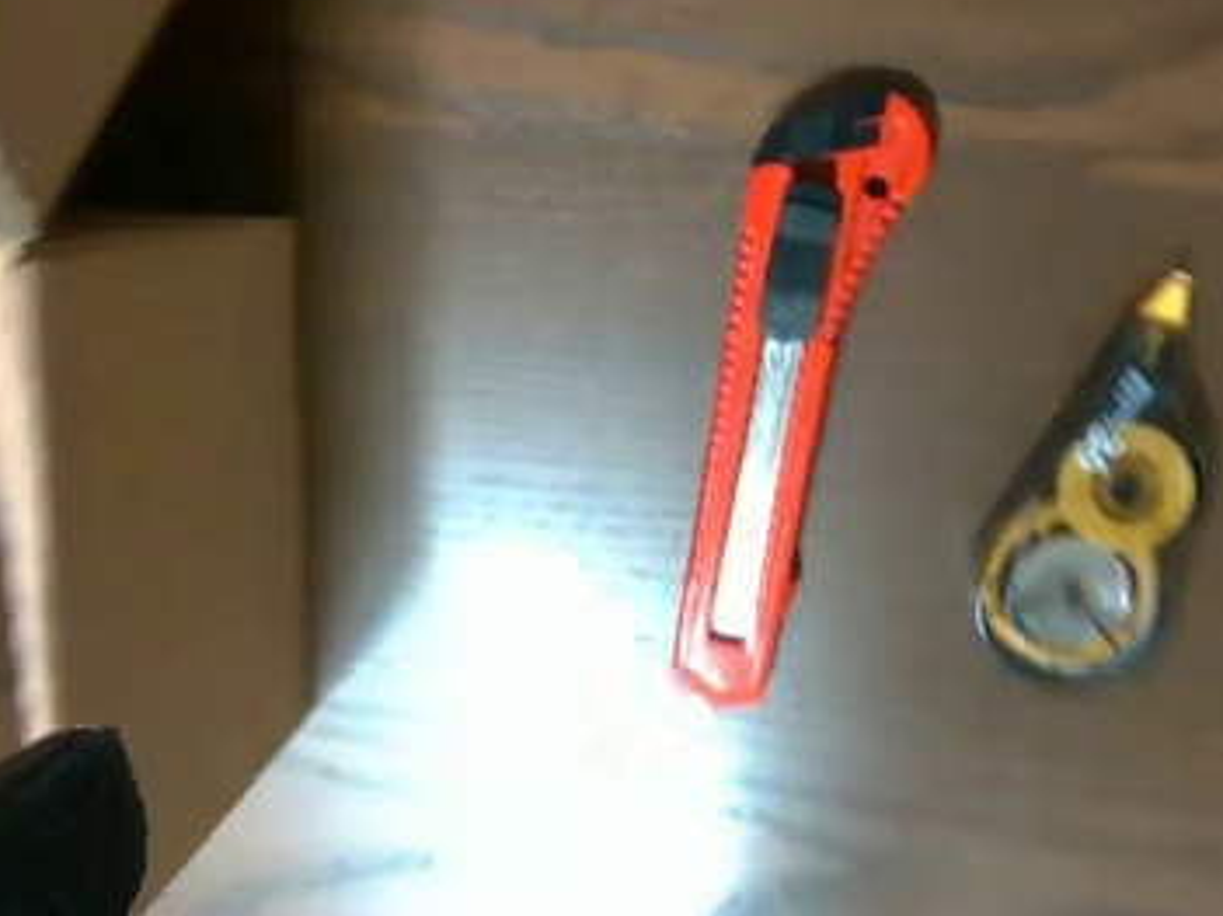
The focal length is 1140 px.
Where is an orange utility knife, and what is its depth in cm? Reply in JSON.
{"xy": [841, 161], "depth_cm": 24.5}
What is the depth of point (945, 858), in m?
0.289
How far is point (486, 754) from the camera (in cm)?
29.7
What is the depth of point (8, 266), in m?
0.173
